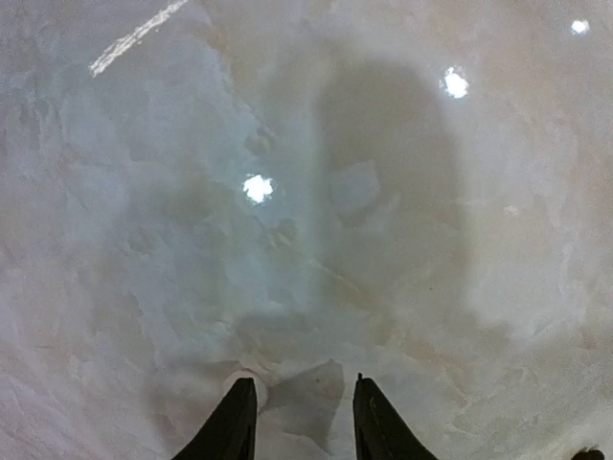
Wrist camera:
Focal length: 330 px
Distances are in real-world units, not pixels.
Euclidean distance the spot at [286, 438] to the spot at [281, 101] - 4.9 in
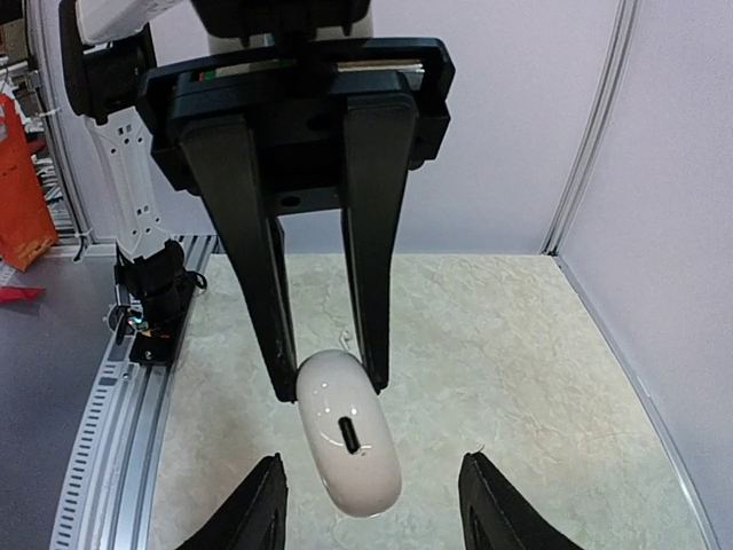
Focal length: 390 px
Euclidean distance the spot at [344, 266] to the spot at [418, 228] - 7.1 in
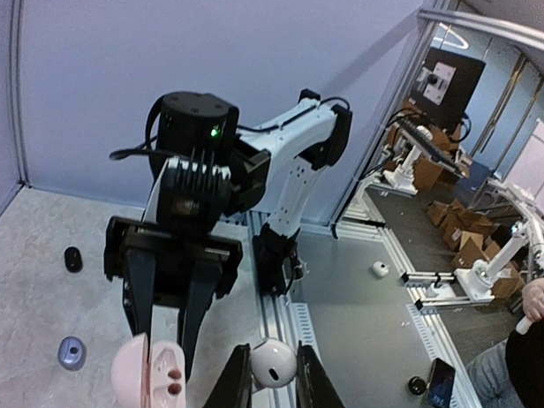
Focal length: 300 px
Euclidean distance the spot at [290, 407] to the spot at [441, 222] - 123.8 in
